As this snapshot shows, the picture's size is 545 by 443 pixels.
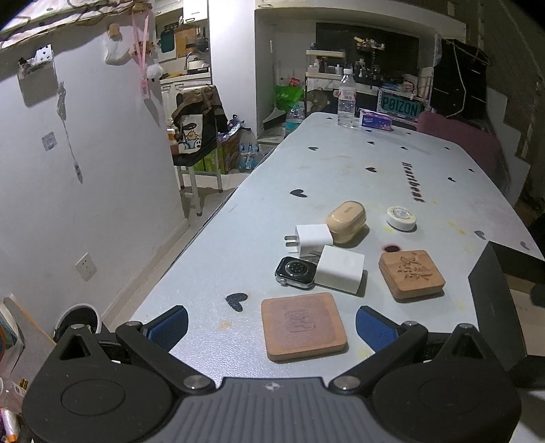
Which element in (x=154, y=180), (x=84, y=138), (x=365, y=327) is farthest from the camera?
(x=154, y=180)

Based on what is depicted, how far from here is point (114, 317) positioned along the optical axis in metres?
1.032

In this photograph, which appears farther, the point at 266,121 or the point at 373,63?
the point at 266,121

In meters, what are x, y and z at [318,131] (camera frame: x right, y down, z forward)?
(0.151, -0.376, 0.749)

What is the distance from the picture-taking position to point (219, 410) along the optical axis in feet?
0.161

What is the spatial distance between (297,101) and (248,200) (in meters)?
1.992

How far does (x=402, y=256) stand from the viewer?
288 mm

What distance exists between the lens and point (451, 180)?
0.528 meters

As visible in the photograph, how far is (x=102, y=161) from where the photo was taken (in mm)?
825

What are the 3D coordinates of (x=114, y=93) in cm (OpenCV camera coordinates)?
(-64.9, -63.8, 74.6)

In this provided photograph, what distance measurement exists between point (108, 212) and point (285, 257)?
0.979 metres

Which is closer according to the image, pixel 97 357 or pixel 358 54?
pixel 97 357

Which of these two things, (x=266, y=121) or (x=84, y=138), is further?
(x=266, y=121)

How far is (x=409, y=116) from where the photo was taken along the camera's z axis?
1546 millimetres

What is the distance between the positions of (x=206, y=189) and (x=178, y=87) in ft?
3.880

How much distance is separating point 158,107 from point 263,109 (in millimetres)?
1222

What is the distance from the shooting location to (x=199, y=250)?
32.5cm

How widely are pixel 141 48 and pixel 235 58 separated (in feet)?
3.922

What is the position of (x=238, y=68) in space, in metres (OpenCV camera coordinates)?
(-0.280, -1.501, 1.721)

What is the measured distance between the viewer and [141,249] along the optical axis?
3.883 feet

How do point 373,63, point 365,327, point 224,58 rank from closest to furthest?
point 365,327 < point 373,63 < point 224,58

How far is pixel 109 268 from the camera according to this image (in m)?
0.988

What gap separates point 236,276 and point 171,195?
48.20 inches
